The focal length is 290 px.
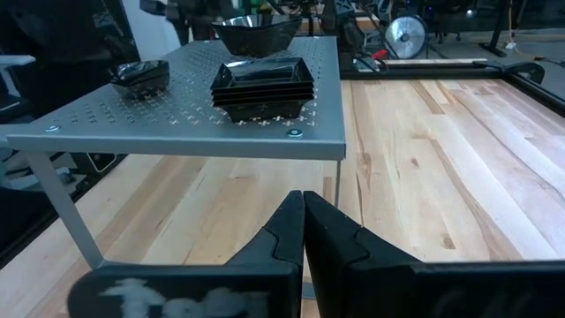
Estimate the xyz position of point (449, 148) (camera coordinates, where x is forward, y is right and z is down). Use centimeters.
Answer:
(43.8, 25.7, -1.4)

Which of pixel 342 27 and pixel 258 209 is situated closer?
pixel 258 209

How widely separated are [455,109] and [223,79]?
0.514 meters

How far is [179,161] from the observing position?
44.9 centimetres

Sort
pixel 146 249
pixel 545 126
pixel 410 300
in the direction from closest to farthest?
pixel 410 300
pixel 146 249
pixel 545 126

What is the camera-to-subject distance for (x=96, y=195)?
0.389 meters

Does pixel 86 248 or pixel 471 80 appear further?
pixel 471 80

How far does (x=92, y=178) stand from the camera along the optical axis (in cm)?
41.4

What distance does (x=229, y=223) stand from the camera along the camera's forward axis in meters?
0.335

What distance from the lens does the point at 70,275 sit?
284 millimetres

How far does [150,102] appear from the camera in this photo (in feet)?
0.775

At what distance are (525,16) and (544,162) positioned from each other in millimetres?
5260

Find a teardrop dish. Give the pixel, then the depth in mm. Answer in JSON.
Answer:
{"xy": [141, 75], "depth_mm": 240}

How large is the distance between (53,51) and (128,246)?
1.609 meters

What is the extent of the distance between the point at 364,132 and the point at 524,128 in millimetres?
265

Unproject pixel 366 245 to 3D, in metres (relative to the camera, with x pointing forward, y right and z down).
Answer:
(0.065, 0.019, 0.020)

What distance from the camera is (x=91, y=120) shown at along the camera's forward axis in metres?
0.213

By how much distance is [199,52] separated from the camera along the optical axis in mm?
383
